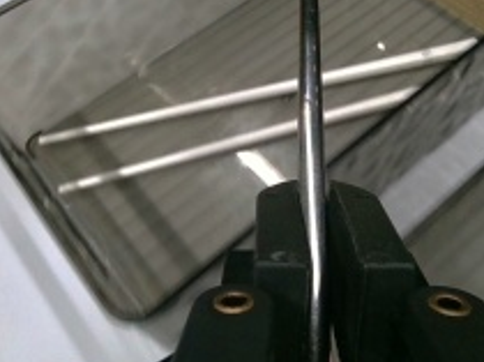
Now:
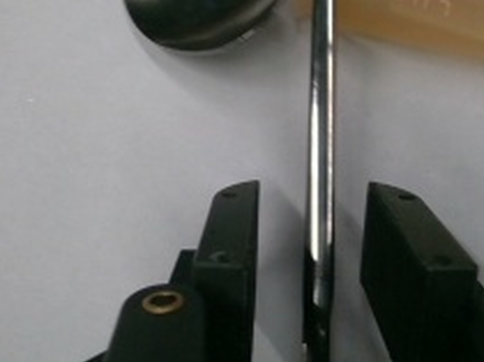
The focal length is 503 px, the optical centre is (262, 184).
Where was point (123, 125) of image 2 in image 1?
out of view
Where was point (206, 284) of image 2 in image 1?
on the gripper
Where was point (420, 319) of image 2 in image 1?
on the gripper
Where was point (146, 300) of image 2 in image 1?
on the gripper
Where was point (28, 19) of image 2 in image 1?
out of view
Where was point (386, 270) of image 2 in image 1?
on the gripper
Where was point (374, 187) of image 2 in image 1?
on the gripper
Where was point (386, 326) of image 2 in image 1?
on the gripper
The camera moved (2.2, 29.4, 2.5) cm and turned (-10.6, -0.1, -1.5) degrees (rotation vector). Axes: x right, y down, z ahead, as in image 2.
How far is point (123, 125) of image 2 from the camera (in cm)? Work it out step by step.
Same point in image 1: out of view, so can't triangulate
Depth ≈ 12.3 cm
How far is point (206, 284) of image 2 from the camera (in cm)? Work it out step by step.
Same point in image 1: it moves with the camera, so can't triangulate
Depth ≈ 7.0 cm
